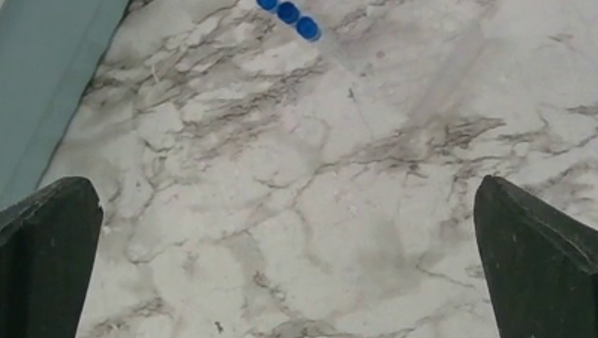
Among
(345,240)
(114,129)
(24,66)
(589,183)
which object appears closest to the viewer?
(589,183)

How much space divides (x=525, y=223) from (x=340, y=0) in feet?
1.305

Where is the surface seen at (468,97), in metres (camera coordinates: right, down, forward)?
(0.115, -0.049, 0.437)

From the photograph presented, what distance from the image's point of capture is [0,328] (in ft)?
0.348

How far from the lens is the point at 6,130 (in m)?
0.509

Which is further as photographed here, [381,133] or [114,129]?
[114,129]

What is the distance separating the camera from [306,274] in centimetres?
46.4

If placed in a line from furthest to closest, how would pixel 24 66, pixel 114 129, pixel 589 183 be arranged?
pixel 114 129, pixel 24 66, pixel 589 183

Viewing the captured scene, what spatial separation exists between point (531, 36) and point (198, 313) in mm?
309

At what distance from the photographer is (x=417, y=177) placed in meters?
0.443

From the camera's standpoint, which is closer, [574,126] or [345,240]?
[574,126]

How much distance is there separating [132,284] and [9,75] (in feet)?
0.612

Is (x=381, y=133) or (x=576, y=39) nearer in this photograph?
(x=576, y=39)

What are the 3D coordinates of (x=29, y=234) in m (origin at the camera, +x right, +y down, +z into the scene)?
(-0.047, 0.011, 0.116)

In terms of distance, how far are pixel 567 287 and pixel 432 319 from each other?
1.114 ft

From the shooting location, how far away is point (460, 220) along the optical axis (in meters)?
0.427

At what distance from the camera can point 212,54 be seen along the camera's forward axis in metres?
0.529

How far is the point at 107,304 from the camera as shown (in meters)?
0.530

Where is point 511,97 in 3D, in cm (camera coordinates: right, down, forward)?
(14.1, -4.7, 42.6)

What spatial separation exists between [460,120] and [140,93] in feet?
0.892

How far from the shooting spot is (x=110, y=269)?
53.4 cm

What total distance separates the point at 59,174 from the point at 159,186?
0.356ft

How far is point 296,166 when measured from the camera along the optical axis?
482 millimetres
